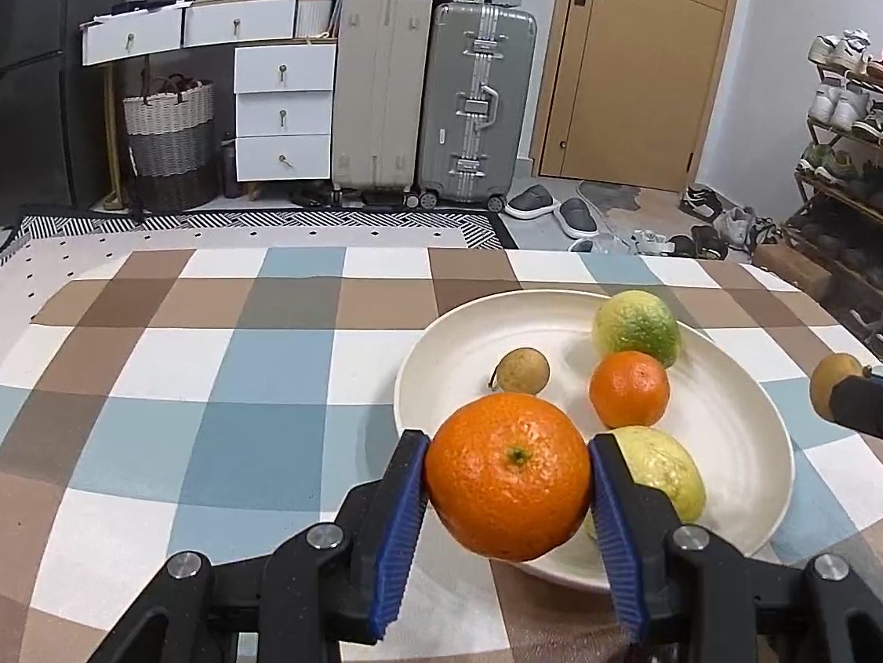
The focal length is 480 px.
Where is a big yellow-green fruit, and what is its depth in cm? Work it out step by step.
Pixel: (632, 321)
Edge pixels: (594, 318), (680, 334)
Apparent span = sqrt((680 - 594)**2 + (334 - 318)**2) = 87 px
Physical span ~ 5.4 cm
Depth = focal length * physical span / apparent span = 480 * 5.4 / 87 = 29.8 cm
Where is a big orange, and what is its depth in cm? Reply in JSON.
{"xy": [506, 463], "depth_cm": 9.7}
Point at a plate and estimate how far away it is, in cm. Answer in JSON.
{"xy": [719, 413], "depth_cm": 28.4}
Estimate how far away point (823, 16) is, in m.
1.526
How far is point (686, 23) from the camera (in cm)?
199.3
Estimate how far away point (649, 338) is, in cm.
27.6
